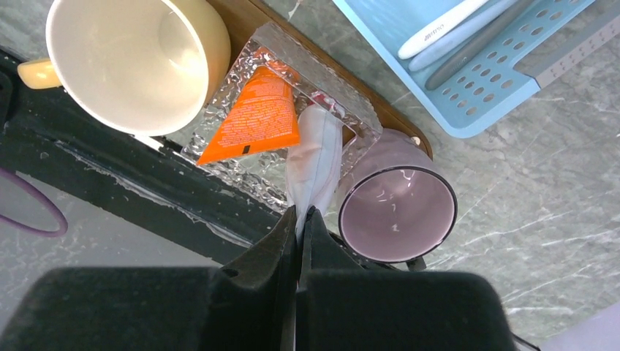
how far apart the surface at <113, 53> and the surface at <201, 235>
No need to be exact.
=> around 24 centimeters
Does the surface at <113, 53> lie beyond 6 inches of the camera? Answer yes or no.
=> yes
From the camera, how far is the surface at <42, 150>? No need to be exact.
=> around 33 centimeters
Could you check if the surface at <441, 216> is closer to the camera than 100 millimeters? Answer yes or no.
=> no
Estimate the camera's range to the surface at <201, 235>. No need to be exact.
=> around 38 centimeters
